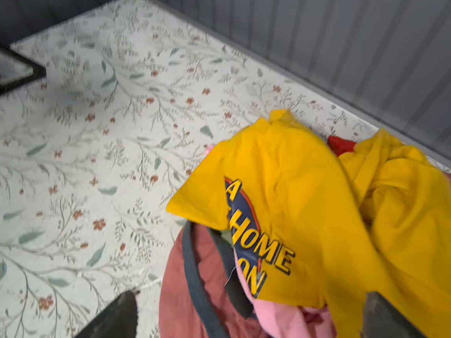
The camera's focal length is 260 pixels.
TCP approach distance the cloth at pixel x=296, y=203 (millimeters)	151
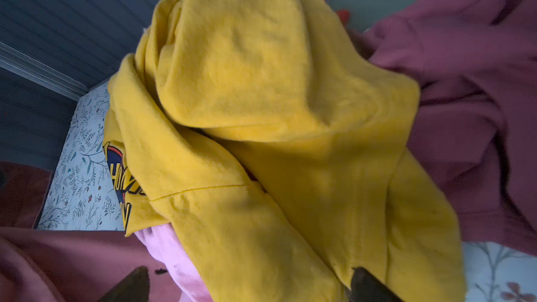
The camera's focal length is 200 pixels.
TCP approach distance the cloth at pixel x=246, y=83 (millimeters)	73
